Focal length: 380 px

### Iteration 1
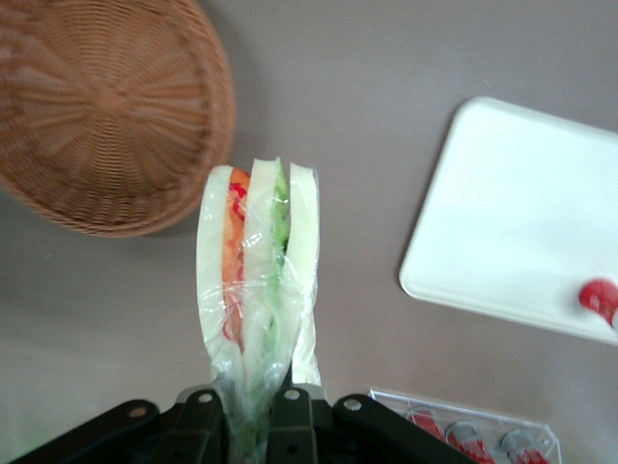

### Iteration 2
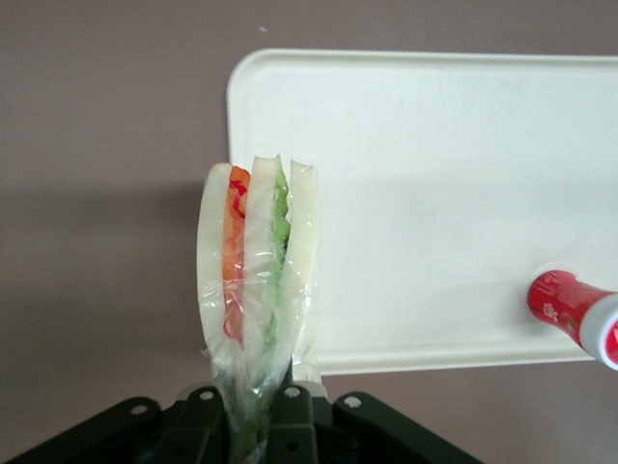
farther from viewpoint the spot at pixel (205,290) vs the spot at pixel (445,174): the spot at pixel (445,174)
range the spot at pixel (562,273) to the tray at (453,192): 133 mm
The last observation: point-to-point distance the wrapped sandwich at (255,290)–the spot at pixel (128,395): 277 mm
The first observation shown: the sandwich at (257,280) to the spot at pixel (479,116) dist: 413 mm
